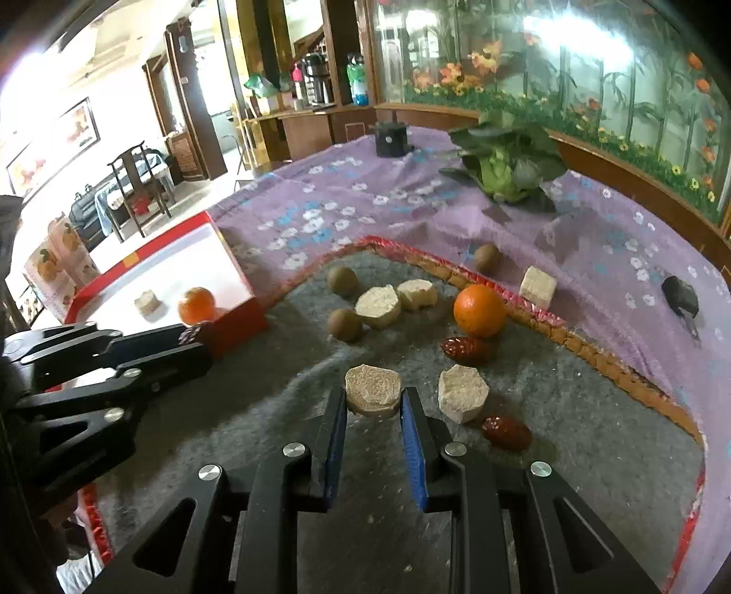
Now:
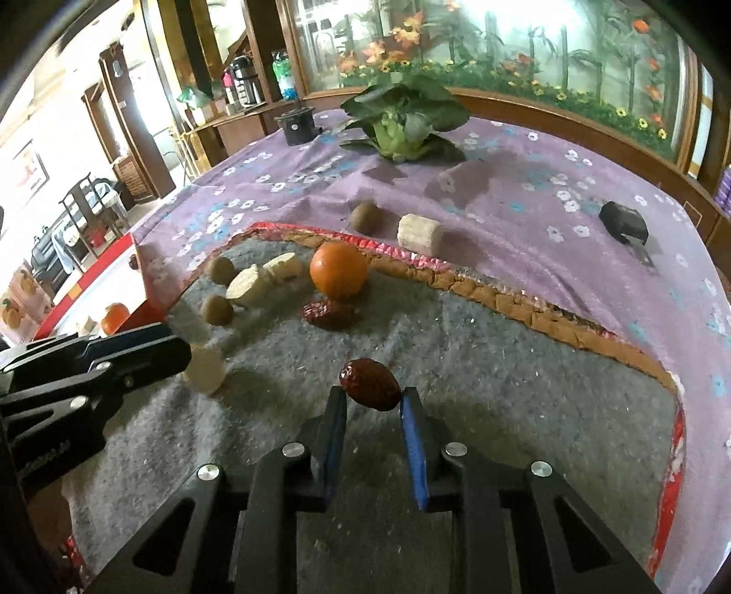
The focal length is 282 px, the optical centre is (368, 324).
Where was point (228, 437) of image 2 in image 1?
[360, 462]
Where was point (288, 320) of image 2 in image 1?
[423, 348]
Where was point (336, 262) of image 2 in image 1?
[488, 306]
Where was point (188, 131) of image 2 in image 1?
[250, 118]
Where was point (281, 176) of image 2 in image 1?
[380, 188]
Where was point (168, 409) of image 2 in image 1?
[279, 423]
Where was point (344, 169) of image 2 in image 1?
[448, 197]
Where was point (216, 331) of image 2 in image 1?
[338, 345]
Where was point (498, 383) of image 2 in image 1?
[593, 428]
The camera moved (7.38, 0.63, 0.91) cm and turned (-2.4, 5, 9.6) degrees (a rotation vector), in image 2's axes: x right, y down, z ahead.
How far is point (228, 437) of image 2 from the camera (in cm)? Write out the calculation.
Match in image 1: (360, 462)
Lens distortion: too large to triangulate
Depth by eye ≈ 13.4 cm
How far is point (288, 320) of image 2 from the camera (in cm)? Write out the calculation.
Match in image 1: (423, 348)
Lens distortion: small
Corrected for the turn = (423, 348) rotated by (2.4, -5, -9.6) degrees = (400, 329)
Disparity in x = 400 - 288 = 112 px
Pixels from centre = 400 - 368 = 32 px
Depth = (focal length · move right - pixels from centre · move ahead) / disparity = (282 · 7.38 - 32 · 0.91) / 112 = (2081.16 - 29.12) / 112 = 2052.04 / 112 = 18.3 cm
